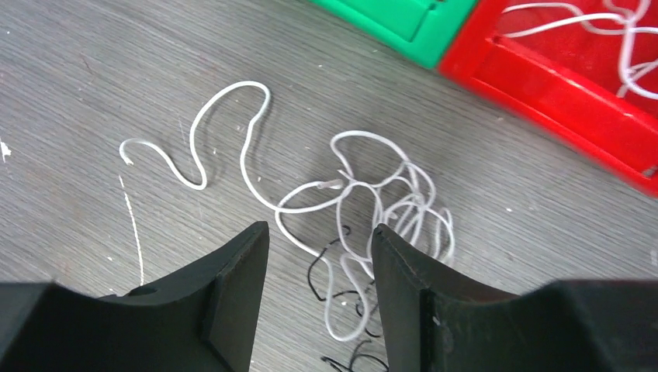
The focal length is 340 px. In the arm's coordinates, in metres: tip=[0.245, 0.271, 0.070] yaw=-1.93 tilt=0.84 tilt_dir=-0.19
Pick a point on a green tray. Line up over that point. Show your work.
Green tray: pixel (417, 25)
Spot straight below the gripper: (336, 214)
Error right in the picture ≈ 0.043 m
Error up in the picture ≈ 0.092 m
Picture right, in the arm's axes = (cos(yaw), sin(yaw)) = (cos(-1.93), sin(-1.93)) = (-0.352, -0.936)
Picture up, in the arm's axes = (-sin(yaw), cos(yaw)) = (0.936, -0.352)
Move = error right * picture right + error up * picture up = 0.043 * (-0.352, -0.936) + 0.092 * (0.936, -0.352) = (0.071, -0.073) m
Target = tip + move = (0.245, 0.271) + (0.071, -0.073) = (0.316, 0.198) m
Length of the move = sqrt(0.071^2 + (-0.073)^2) = 0.102 m
Lined up already (within 0.02 m)? 0.102 >= 0.02, so no
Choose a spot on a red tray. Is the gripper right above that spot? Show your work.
Red tray: pixel (545, 73)
Spot straight below the gripper: (336, 214)
Error right in the picture ≈ 0.095 m
Error up in the picture ≈ 0.068 m
Picture right, in the arm's axes = (cos(yaw), sin(yaw)) = (cos(-1.93), sin(-1.93)) = (-0.352, -0.936)
Picture up, in the arm's axes = (-sin(yaw), cos(yaw)) = (0.936, -0.352)
Move = error right * picture right + error up * picture up = 0.095 * (-0.352, -0.936) + 0.068 * (0.936, -0.352) = (0.030, -0.113) m
Target = tip + move = (0.245, 0.271) + (0.030, -0.113) = (0.275, 0.158) m
Length of the move = sqrt(0.030^2 + (-0.113)^2) = 0.117 m
Lined up (within 0.02 m)? 0.117 >= 0.02, so no
